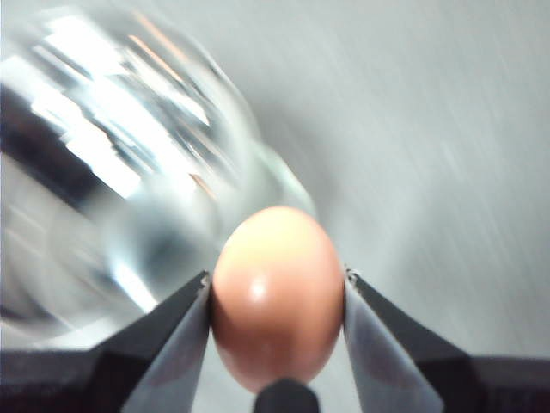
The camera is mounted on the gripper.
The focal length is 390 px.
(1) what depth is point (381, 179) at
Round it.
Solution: 15 in
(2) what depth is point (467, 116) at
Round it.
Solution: 15 in
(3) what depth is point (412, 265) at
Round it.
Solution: 13 in
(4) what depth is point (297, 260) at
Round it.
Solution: 4 in
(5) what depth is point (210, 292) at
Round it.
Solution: 5 in
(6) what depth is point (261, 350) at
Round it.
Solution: 4 in
